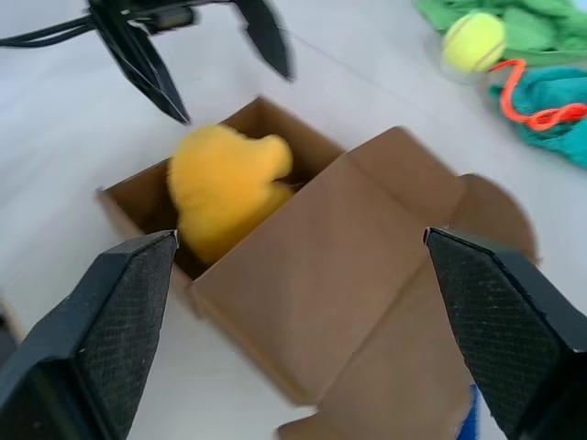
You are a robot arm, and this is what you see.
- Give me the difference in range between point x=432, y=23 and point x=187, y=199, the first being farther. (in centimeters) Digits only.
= 26.0
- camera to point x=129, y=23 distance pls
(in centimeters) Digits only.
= 20.3
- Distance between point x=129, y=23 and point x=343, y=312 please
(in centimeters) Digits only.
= 20.4
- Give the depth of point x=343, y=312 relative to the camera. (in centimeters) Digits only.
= 20.7
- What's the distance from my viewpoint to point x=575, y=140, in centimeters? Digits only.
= 34.5
